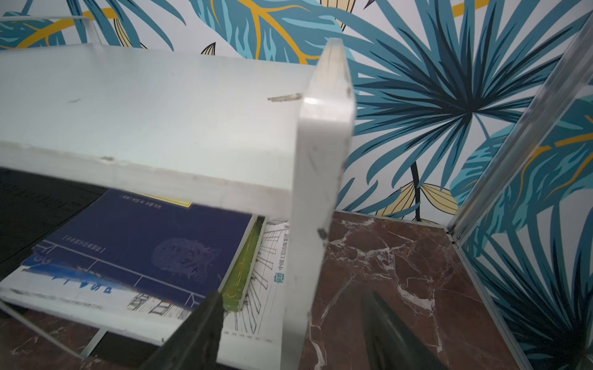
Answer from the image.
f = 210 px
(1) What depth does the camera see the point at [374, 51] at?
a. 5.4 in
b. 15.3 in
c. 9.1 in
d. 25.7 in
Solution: b
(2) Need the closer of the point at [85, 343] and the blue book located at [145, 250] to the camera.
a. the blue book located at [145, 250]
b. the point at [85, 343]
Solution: a
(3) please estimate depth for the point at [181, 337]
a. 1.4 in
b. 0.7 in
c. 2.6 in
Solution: c
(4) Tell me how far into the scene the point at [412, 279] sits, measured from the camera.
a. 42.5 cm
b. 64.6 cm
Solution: a
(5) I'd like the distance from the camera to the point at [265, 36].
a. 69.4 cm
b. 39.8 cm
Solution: b
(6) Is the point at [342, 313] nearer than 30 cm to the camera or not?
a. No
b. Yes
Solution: a
